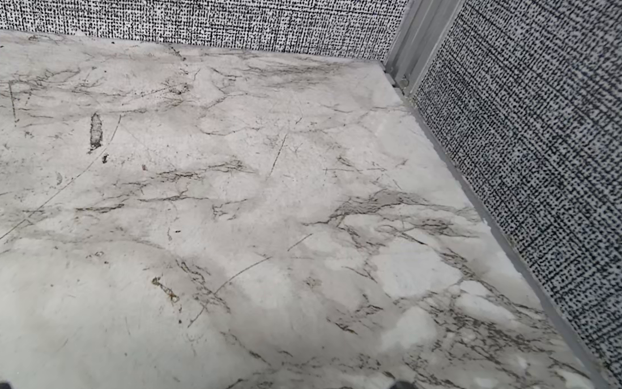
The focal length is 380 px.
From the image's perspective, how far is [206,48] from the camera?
0.386 metres

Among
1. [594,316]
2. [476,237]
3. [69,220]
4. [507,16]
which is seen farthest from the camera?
[507,16]

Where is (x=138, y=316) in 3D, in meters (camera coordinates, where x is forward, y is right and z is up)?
(0.182, -0.089, -0.060)

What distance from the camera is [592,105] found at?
1.115 ft

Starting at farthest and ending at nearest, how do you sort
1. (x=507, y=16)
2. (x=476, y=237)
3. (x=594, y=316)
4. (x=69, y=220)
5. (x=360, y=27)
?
(x=360, y=27)
(x=507, y=16)
(x=594, y=316)
(x=476, y=237)
(x=69, y=220)

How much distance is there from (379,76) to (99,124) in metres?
0.292

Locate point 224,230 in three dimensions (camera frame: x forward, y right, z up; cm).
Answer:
(23.8, -5.6, -2.1)

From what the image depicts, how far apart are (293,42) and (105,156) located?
0.930 feet

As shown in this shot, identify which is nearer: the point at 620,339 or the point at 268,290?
the point at 268,290

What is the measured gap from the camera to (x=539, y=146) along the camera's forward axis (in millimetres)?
374

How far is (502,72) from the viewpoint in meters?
0.407

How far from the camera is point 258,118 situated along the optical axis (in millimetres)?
328

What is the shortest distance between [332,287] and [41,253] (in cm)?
17.1

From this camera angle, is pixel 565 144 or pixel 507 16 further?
pixel 507 16

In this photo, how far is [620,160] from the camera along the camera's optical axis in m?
0.323

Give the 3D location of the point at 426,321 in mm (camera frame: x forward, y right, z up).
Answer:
(243, 61, -67)

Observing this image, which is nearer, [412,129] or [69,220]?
[69,220]

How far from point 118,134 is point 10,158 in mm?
77

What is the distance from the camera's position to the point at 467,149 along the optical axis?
44.2 centimetres

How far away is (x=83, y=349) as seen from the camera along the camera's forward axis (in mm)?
162

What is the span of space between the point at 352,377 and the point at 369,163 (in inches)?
6.61

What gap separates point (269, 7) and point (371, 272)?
30.7 cm

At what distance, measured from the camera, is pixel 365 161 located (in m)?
0.329
